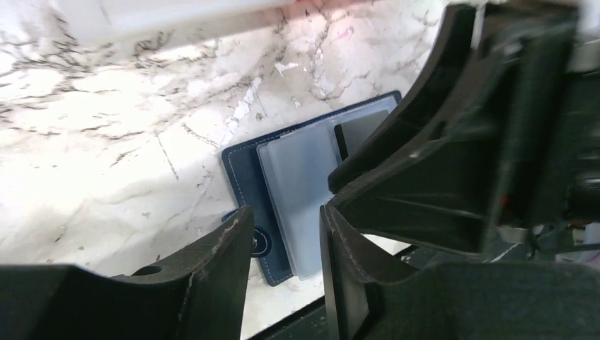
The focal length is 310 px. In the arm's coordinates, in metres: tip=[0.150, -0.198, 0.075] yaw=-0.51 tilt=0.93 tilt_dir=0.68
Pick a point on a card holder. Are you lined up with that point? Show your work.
Card holder: at (240, 159)
Where the gripper would land if lowered straight down: (249, 199)
Gap right in the picture ~ -0.006 m
Gap up in the picture ~ 0.027 m
Picture right, in the arm's axes = (cos(yaw), sin(yaw)) = (cos(-0.51), sin(-0.51)) = (0.873, -0.488)
Picture up, in the arm's axes = (-sin(yaw), cos(yaw)) = (0.488, 0.873)
Move = gap right * picture right + gap up * picture up = -0.006 * (0.873, -0.488) + 0.027 * (0.488, 0.873) = (0.008, 0.026) m
Goal = tip + move = (0.150, -0.198) + (0.008, 0.026) = (0.158, -0.172) m
Distance to move = sqrt(0.008**2 + 0.026**2) = 0.027 m
Lined up (within 0.02 m)? 0.027 >= 0.02, so no
